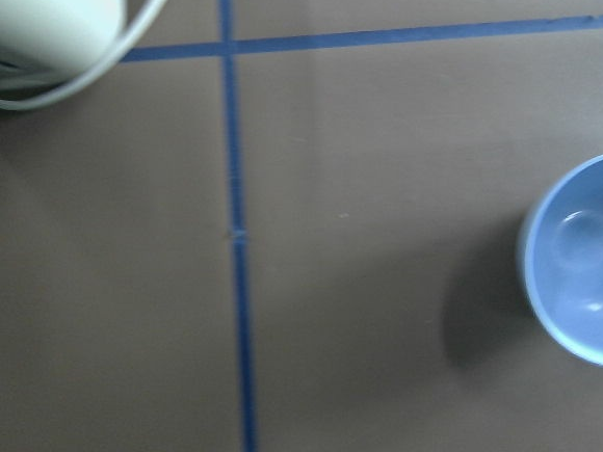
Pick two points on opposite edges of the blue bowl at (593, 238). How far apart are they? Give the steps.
Physical size ≈ 11.8 cm
Edges: (591, 160), (591, 361)
Size in the image = 361 − 160 = 201 px
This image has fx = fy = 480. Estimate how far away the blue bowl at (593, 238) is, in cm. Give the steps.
Depth = focal length × physical size ÷ size in the image = 480 × 11.8 ÷ 201 = 28.2 cm
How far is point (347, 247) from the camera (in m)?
0.318
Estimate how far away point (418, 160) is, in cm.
32.0
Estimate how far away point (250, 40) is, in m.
0.313
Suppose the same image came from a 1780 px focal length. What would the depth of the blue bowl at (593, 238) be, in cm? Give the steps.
Depth = focal length × physical size ÷ size in the image = 1780 × 11.8 ÷ 201 = 104.5 cm
